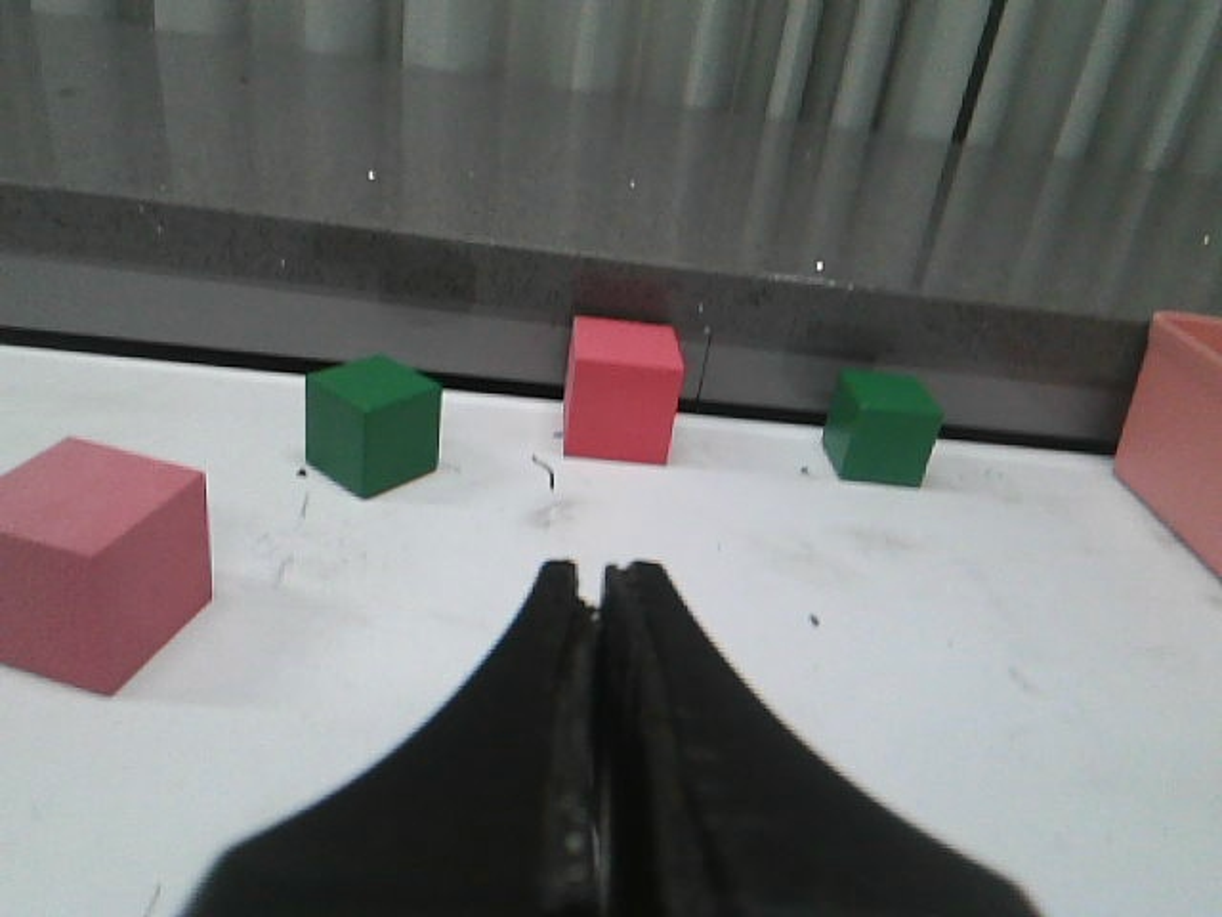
**Cutting the photo along a vertical line between the pink cube at x=104, y=526 and the green cube at x=371, y=409, which half, left or right, would the pink cube at x=104, y=526 end up in?**
Left

**If I stand where the camera is, which way do I move my hand to go from the green cube at x=371, y=409 to the pink cube at x=104, y=526, right or left?**
Left

